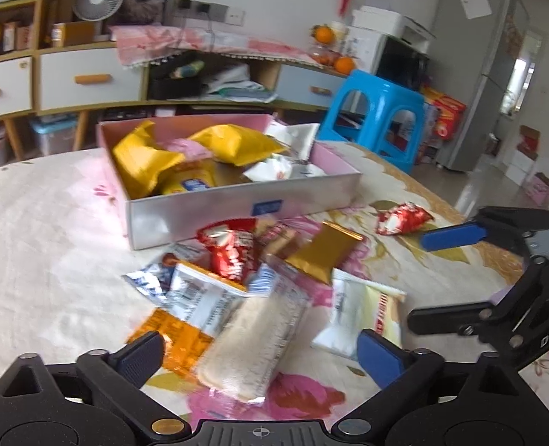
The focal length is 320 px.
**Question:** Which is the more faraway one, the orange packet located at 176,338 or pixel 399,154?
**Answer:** pixel 399,154

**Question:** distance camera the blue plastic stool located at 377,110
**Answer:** 114.7 cm

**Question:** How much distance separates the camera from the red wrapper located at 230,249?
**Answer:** 22.2 cm

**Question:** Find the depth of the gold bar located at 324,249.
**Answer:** 27.5 cm

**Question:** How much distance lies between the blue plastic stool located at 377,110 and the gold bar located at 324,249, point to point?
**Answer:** 105.1 cm

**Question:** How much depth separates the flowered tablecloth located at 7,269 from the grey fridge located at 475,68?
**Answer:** 142.8 cm

